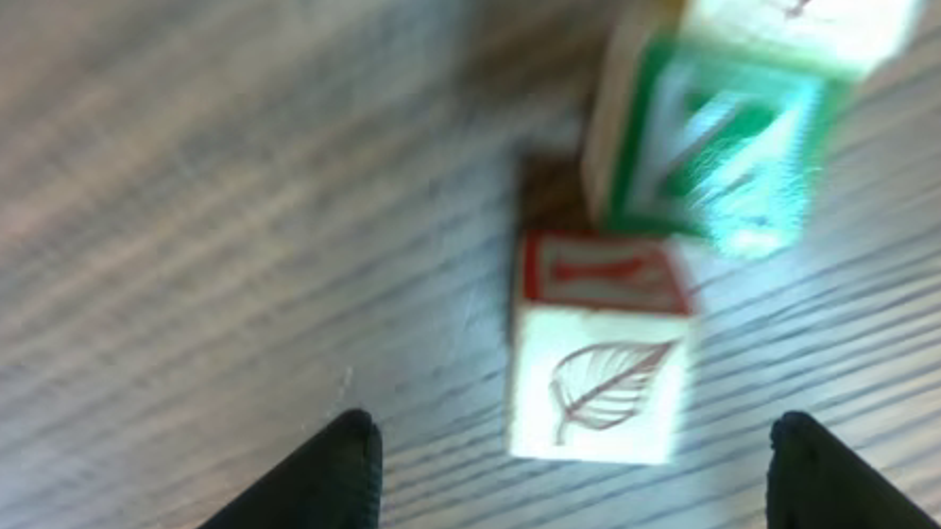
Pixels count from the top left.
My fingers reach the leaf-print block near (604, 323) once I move 0.7 cm right, 0.6 cm up and 2.1 cm forward.
